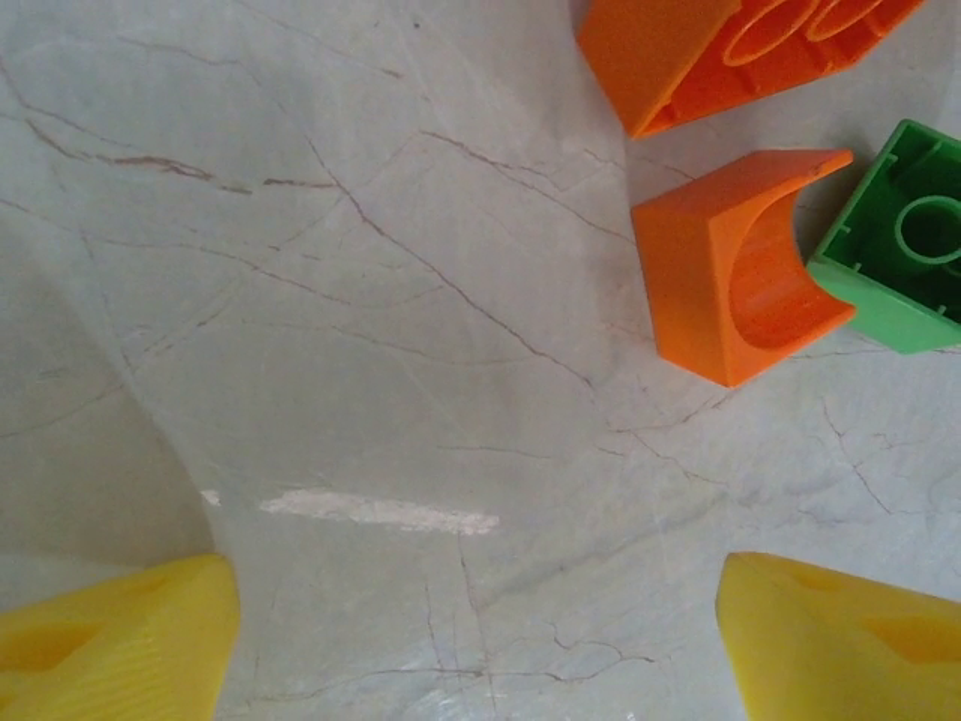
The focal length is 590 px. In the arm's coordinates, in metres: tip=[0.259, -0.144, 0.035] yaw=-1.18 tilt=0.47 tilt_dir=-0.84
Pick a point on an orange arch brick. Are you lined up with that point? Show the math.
Orange arch brick: pixel (723, 278)
Where the gripper would land: (432, 525)
Offset right in the picture ~ 0.042 m
Offset up in the picture ~ 0.045 m
Picture right, in the arm's axes = (cos(yaw), sin(yaw)) = (cos(-1.18), sin(-1.18)) = (0.381, -0.925)
Picture up, in the arm's axes = (-sin(yaw), cos(yaw)) = (0.925, 0.381)
Move = offset right * picture right + offset up * picture up = 0.042 * (0.381, -0.925) + 0.045 * (0.925, 0.381) = (0.058, -0.022) m
New position = tip + move = (0.259, -0.144) + (0.058, -0.022) = (0.317, -0.166) m
Distance to move = sqrt(0.058**2 + (-0.022)**2) = 0.062 m
Lined up (within 0.02 m)? 0.062 >= 0.02, so no
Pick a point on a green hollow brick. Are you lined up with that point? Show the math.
Green hollow brick: pixel (901, 248)
Where the gripper would land: (432, 525)
Offset right in the picture ~ 0.087 m
Offset up in the picture ~ 0.049 m
Picture right, in the arm's axes = (cos(yaw), sin(yaw)) = (cos(-1.18), sin(-1.18)) = (0.381, -0.925)
Picture up, in the arm's axes = (-sin(yaw), cos(yaw)) = (0.925, 0.381)
Move = offset right * picture right + offset up * picture up = 0.087 * (0.381, -0.925) + 0.049 * (0.925, 0.381) = (0.078, -0.062) m
New position = tip + move = (0.259, -0.144) + (0.078, -0.062) = (0.337, -0.206) m
Distance to move = sqrt(0.078**2 + (-0.062)**2) = 0.100 m
Lined up (within 0.02 m)? 0.100 >= 0.02, so no
